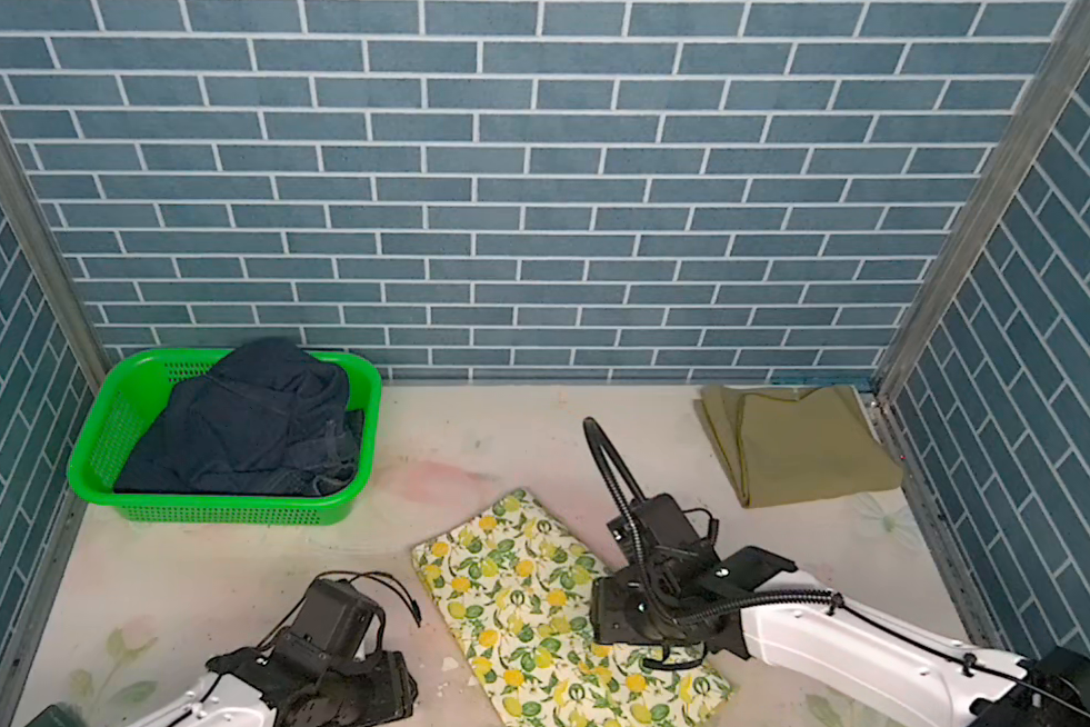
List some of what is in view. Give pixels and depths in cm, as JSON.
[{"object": "dark navy skirt", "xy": [272, 418], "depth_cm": 110.9}, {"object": "olive green skirt", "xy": [811, 442], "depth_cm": 115.4}, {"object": "green plastic basket", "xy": [126, 388], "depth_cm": 113.0}]
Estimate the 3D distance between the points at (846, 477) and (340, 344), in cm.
73.6
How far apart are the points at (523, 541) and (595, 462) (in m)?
0.331
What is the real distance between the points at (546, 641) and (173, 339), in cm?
70.7
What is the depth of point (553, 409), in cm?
122.0
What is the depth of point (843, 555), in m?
1.070
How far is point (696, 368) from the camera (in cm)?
127.0
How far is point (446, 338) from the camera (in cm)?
121.3
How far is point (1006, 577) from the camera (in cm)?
102.0
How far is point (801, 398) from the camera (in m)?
1.216
